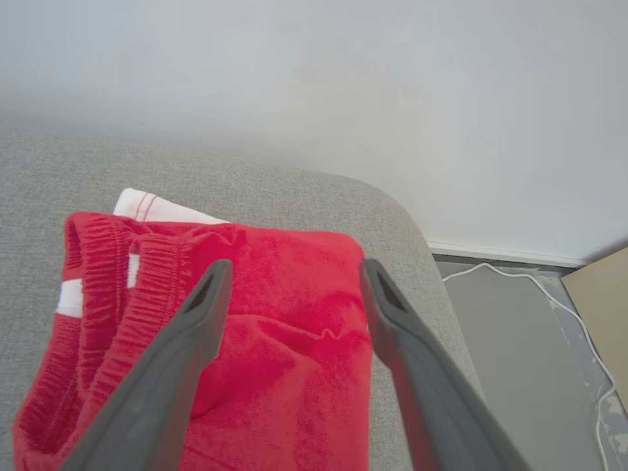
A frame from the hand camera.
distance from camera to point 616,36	37.5 centimetres
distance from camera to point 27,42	27.7 centimetres
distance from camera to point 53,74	31.2 centimetres
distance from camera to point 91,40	28.7 centimetres
